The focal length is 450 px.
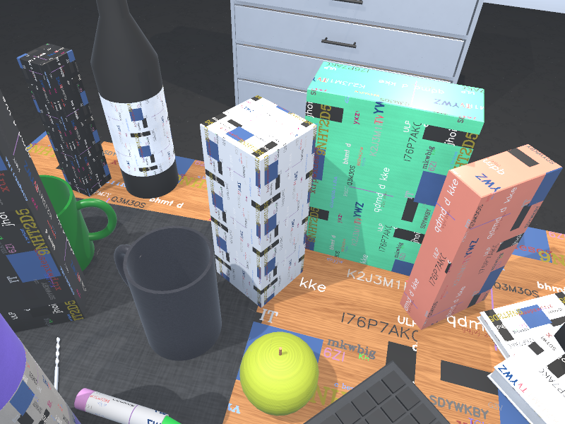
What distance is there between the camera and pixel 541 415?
1.289ft

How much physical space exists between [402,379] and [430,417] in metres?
0.041

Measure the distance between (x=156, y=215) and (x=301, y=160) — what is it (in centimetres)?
27.5

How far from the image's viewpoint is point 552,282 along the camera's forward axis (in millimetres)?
537

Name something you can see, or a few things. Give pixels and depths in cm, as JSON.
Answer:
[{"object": "box", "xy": [258, 194], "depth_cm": 38.2}]

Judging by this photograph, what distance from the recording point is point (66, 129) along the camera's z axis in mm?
547

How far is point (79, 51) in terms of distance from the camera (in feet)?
7.746

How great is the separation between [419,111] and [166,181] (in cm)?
36.3

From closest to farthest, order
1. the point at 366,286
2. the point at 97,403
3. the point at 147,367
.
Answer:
the point at 97,403 < the point at 147,367 < the point at 366,286

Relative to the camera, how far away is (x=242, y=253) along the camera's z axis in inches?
18.11

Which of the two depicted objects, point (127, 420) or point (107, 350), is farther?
point (107, 350)

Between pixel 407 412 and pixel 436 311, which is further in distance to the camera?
pixel 436 311

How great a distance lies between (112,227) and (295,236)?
22.5cm

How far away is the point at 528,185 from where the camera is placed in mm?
373

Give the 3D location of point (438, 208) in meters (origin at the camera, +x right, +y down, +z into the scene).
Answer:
(0.140, -0.003, 0.399)

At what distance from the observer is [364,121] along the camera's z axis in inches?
16.42

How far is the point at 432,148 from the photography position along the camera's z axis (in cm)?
41.4

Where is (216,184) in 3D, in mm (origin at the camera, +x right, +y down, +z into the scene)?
(-63, -26, 424)
